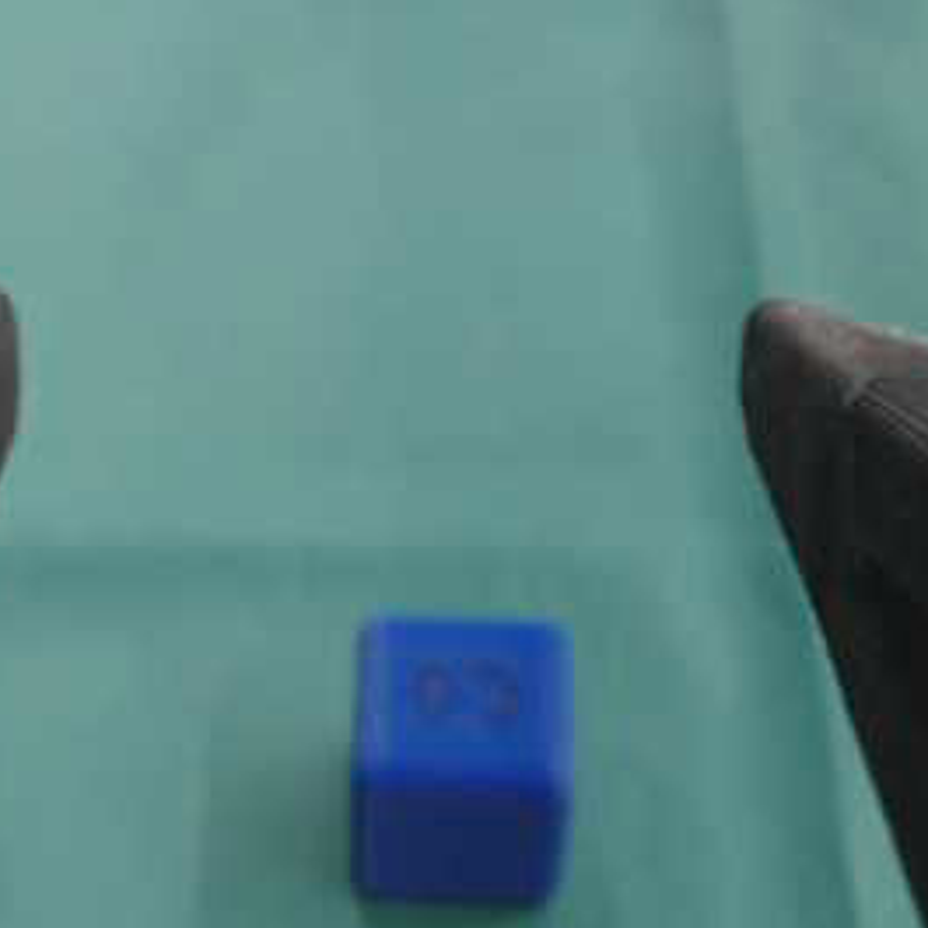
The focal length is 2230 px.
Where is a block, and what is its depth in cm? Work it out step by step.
Pixel: (464, 758)
Edge pixels: (462, 618), (462, 905)
Apparent size = 905 - 618 = 287 px
Actual size ≈ 5.4 cm
Depth = focal length × actual size / apparent size = 2230 × 5.4 / 287 = 42.0 cm
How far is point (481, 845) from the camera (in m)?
0.41
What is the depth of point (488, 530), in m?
0.49
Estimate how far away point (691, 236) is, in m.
0.56
